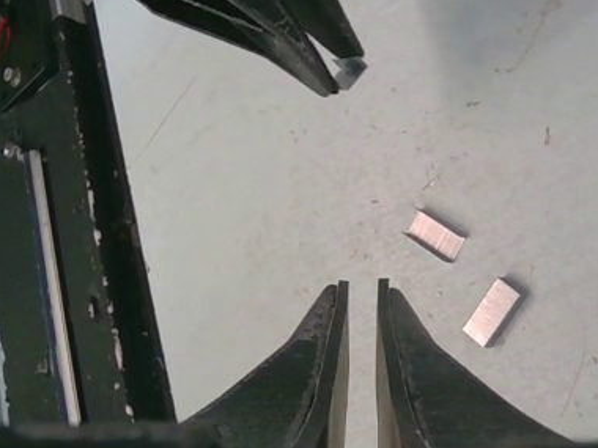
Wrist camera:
If I'm looking through this camera, how far away is the spot at pixel (447, 101)?
Answer: 11.6 inches.
If I'm looking through this camera, how far away is the black base rail at (73, 239)?
Answer: 18.0 inches.
If I'm looking through this camera, how far away is the spot at pixel (99, 422)?
Answer: 16.4 inches.
If I'm looking through this camera, how far away is the spot at pixel (592, 426)?
Answer: 9.4 inches.
If I'm looking through this camera, how far away is the spot at pixel (11, 11)?
Answer: 20.8 inches.
If I'm looking through this camera, how far away is the spot at pixel (521, 194)?
Answer: 10.5 inches.
how far away is the spot at pixel (521, 194) from the spot at pixel (447, 101)
Answer: 2.2 inches.
